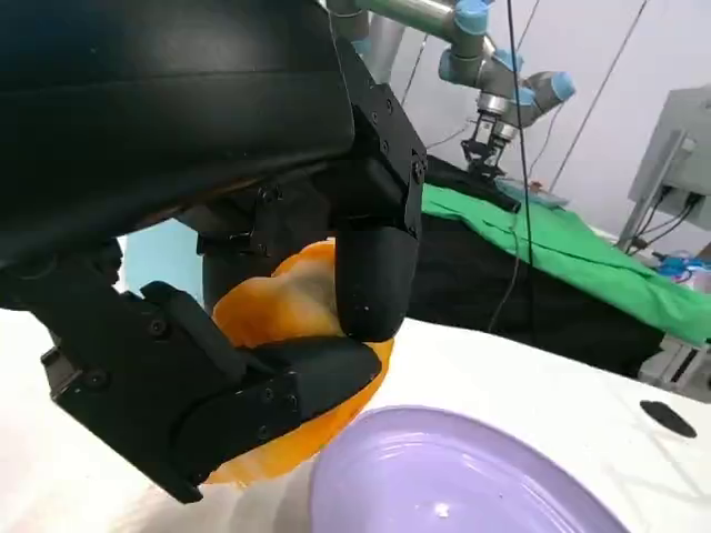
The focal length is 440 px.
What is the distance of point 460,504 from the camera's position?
0.860ft

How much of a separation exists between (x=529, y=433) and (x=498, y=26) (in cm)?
179.0

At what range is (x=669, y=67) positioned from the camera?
1.732 m

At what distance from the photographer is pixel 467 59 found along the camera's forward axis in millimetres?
1004

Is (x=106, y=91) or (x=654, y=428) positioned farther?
(x=654, y=428)

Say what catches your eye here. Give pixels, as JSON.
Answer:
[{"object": "bread", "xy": [277, 317]}]

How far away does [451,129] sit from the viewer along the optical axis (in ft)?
6.505

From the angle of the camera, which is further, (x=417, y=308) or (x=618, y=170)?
(x=618, y=170)

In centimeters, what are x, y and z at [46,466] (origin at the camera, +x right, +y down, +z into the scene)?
(-15.0, 9.5, 20.5)

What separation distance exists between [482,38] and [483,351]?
0.786 metres

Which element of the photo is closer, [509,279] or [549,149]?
[509,279]

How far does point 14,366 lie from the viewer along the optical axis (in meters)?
0.254

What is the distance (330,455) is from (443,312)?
51.4cm

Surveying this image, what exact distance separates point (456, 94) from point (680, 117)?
931mm

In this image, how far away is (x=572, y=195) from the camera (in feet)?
6.396

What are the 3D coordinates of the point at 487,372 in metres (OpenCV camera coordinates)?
(0.130, 0.109, 0.452)

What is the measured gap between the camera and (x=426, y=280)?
709mm

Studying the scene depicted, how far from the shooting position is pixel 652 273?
0.770m
